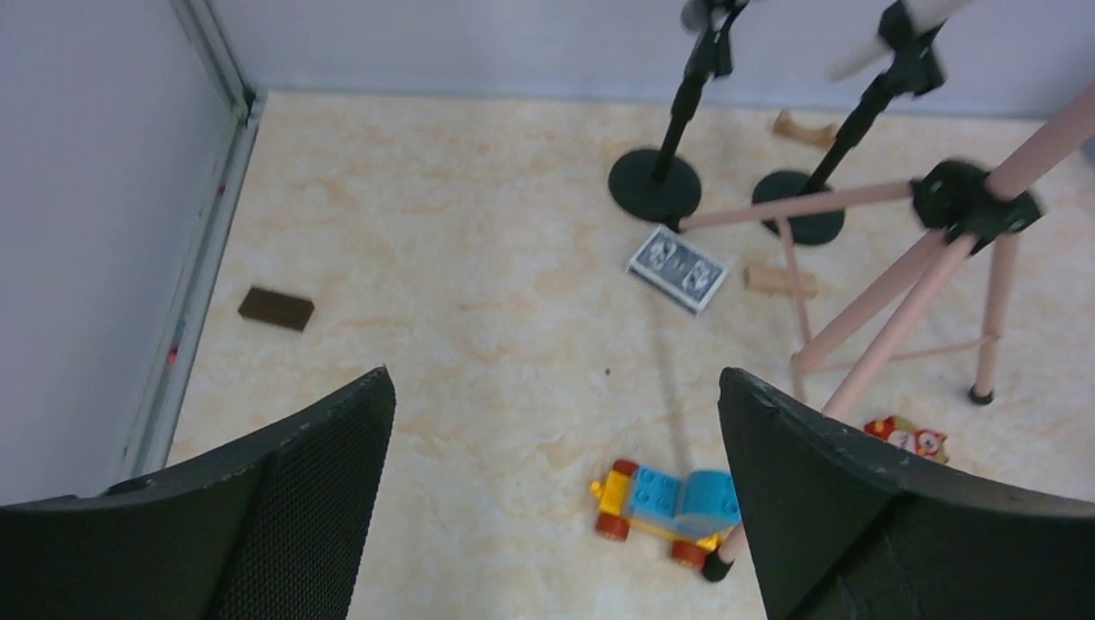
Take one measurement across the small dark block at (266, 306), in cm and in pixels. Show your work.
Real size ≈ 6.1 cm
Edges: (244, 301), (308, 316)
Size in the image = √((308 − 244)² + (316 − 301)²) = 66 px
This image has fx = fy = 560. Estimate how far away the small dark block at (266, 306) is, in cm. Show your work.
Distance from the camera = focal length × real size / size in the image = 560 × 6.1 / 66 = 51.8 cm
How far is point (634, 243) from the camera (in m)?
0.616
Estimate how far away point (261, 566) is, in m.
0.082
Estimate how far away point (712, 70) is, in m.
0.470
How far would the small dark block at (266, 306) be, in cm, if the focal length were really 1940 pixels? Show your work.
Distance from the camera = focal length × real size / size in the image = 1940 × 6.1 / 66 = 179.3 cm
